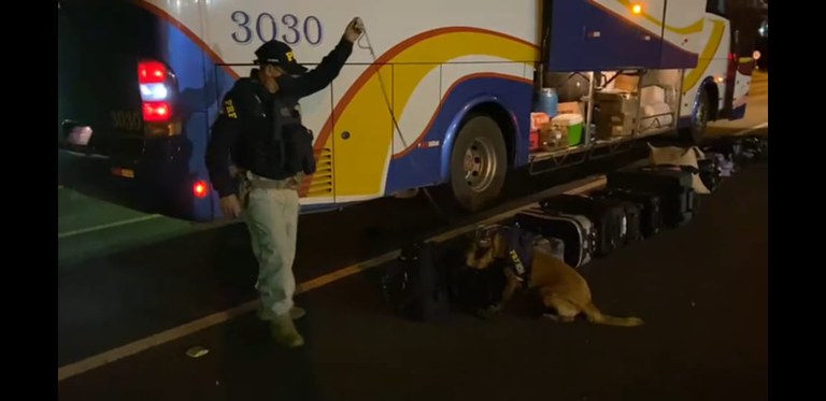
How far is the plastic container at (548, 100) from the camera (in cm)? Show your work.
Edge pixels: (550, 87), (550, 117)
Physical span ≈ 34.5 cm
Span in pixels = 117 - 87 = 30 px
Focal length ≈ 760 px
Depth = focal length · physical span / span in pixels = 760 · 34.5 / 30 = 874.0 cm
